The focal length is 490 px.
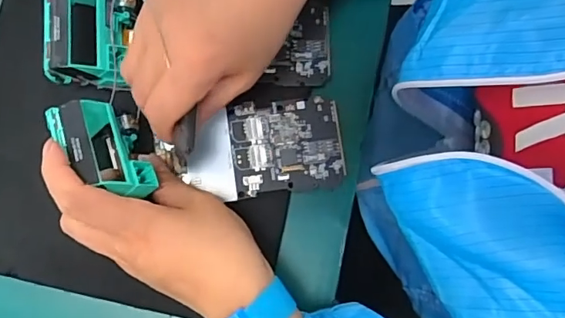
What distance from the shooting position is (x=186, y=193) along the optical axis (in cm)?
30.5

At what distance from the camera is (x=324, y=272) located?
0.357 metres

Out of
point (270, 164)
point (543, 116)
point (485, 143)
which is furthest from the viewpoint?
point (270, 164)

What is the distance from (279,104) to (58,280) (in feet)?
0.649

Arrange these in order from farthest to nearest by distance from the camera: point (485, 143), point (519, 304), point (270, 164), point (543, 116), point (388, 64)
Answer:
point (388, 64), point (270, 164), point (485, 143), point (543, 116), point (519, 304)

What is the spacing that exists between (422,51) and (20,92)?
28.7 cm

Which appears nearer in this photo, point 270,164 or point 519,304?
point 519,304

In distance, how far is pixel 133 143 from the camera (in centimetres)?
32.6

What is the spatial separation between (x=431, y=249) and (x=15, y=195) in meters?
0.285

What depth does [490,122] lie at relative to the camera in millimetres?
289

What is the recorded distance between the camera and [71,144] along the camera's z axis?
282 millimetres

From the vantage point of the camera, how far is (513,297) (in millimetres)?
238

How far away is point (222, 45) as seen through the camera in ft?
0.876

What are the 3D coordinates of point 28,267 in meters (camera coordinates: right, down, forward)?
(-0.178, 0.076, 0.333)

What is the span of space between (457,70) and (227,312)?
18.1cm

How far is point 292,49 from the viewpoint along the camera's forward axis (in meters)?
0.361

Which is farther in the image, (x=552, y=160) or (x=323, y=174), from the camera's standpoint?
(x=323, y=174)

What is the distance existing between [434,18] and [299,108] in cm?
10.9

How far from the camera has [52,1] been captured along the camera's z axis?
0.998 ft

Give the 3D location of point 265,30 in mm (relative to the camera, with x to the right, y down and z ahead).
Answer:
(-10, -74, 284)

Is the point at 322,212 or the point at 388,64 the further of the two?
the point at 388,64

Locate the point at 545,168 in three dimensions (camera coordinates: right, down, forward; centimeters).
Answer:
(13.1, 0.5, 25.7)
